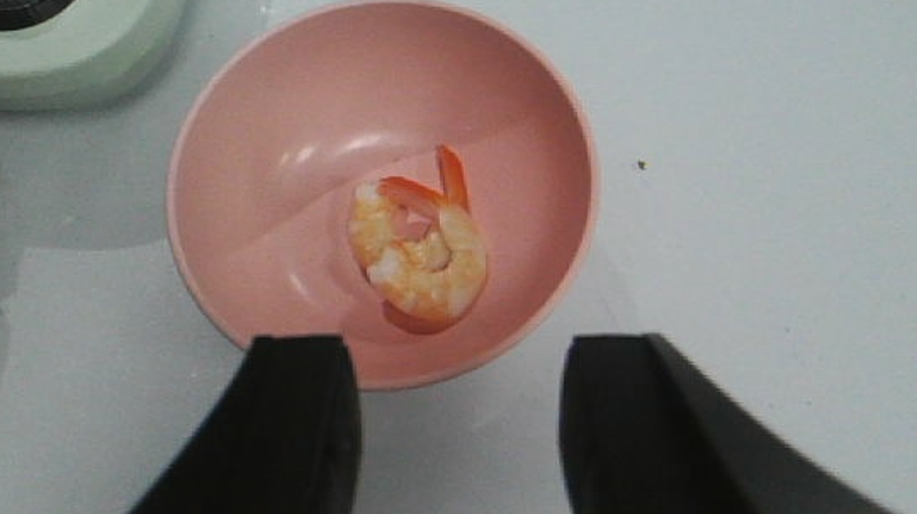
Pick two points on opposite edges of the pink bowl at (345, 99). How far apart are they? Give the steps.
Physical size ≈ 13.3 cm
Opposite edges: (187, 122), (581, 255)
Size in the image = √((581 − 187)² + (255 − 122)²) = 416 px
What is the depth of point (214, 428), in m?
0.087
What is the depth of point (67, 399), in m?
0.294
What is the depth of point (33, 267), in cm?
31.6
